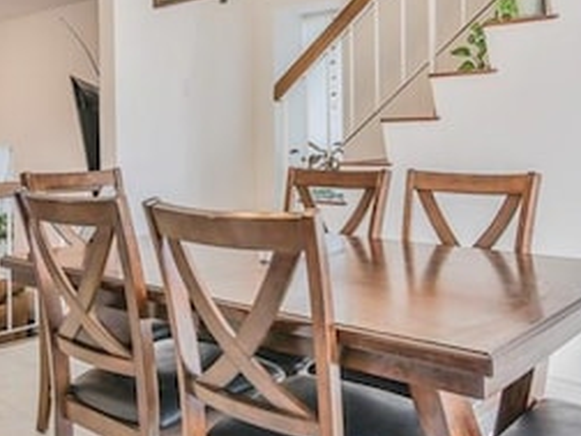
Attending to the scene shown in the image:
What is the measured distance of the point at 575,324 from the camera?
1567 millimetres

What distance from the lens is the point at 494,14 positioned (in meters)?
3.45

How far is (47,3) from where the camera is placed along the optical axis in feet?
19.0

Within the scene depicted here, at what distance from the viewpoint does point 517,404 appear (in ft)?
6.32

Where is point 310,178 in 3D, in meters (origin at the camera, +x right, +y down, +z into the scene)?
(0.07, -0.16, 2.70)

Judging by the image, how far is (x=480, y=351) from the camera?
1249 millimetres

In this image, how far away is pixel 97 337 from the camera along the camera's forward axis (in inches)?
70.9

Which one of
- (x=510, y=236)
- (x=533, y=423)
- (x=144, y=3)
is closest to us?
(x=533, y=423)

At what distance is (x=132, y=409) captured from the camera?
1843 mm

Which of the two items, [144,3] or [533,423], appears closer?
[533,423]

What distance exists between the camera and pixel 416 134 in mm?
3272

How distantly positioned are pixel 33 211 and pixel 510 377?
48.5 inches

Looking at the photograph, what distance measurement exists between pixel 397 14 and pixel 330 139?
2.94 feet

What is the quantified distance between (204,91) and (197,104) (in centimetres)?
12

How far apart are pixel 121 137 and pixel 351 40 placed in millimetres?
1630

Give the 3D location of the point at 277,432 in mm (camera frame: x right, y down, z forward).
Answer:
(-33, 457, 1549)

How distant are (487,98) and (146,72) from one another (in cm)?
201

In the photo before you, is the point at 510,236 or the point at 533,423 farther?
the point at 510,236

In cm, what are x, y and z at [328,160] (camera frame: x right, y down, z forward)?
(23, -38, 430)

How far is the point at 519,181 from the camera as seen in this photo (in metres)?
2.30

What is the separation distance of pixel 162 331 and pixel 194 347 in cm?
90

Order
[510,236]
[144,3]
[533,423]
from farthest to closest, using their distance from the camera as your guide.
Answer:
[144,3] > [510,236] > [533,423]
